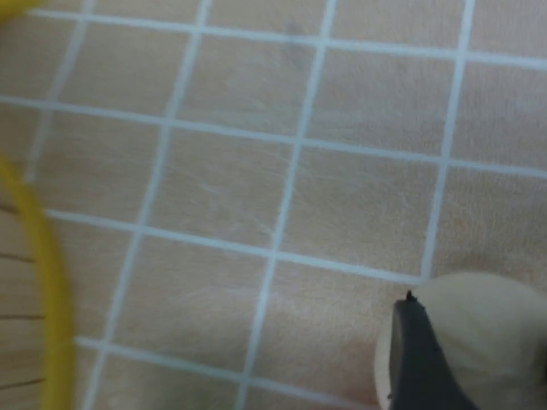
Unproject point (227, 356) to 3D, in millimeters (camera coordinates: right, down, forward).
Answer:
(-14, 47, 159)

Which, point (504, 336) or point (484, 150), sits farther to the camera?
point (484, 150)

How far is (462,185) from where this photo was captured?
16.1 centimetres

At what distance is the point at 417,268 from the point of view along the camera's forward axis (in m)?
0.156

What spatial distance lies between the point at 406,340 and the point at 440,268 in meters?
0.063

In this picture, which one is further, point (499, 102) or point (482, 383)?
point (499, 102)

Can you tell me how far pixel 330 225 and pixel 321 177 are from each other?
0.053 ft

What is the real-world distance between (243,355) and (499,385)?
0.073 m

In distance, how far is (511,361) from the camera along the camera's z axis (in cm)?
12.0

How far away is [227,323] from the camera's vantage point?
6.38 inches

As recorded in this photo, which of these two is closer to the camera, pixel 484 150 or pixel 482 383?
pixel 482 383

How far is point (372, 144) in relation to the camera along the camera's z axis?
16.9cm

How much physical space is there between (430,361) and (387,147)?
93mm

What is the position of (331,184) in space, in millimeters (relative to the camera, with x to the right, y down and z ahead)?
(19, -7, 168)

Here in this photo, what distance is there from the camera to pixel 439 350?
0.092 meters

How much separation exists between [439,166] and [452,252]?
0.091 feet

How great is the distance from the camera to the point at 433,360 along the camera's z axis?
0.287ft

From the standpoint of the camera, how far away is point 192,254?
0.170 m

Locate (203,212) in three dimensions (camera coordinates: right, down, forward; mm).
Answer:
(-24, 2, 173)

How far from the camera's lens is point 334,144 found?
171mm

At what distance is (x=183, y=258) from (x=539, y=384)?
107 millimetres
